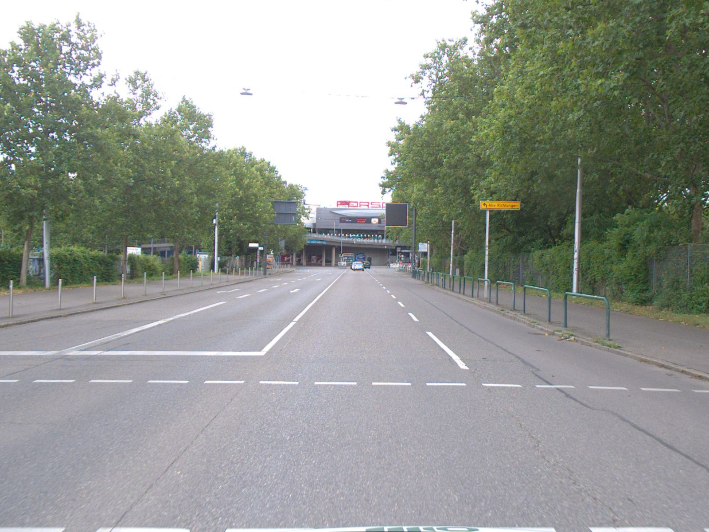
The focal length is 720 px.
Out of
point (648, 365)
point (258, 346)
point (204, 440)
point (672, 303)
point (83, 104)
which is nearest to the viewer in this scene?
point (204, 440)

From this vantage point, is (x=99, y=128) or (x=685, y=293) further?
(x=99, y=128)

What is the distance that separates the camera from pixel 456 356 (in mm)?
11880

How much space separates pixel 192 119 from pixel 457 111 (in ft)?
66.5

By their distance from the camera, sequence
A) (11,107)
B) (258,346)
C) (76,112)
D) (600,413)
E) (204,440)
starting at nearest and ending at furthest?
(204,440), (600,413), (258,346), (11,107), (76,112)

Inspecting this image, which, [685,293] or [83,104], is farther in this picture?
[83,104]

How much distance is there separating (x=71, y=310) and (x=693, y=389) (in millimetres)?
17636

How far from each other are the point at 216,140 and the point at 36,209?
2611 centimetres

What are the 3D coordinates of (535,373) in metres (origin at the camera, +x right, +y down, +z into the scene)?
(2.62, 1.48, 10.29)

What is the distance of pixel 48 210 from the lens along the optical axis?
29.6 meters

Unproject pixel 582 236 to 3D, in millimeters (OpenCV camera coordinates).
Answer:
(10791, -1327, 33423)

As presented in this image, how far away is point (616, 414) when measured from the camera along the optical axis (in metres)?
7.50

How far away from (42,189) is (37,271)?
426 centimetres

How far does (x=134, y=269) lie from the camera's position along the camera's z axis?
147 feet

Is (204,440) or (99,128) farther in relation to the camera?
(99,128)

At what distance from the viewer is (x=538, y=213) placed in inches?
1630

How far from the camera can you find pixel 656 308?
74.7 ft

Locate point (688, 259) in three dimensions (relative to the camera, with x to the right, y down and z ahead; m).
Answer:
(10.32, -0.21, 21.65)

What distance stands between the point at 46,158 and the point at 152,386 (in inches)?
767

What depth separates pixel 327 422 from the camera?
272 inches

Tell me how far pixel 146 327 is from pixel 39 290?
13.5m

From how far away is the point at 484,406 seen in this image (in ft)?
25.5

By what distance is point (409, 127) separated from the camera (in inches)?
1929
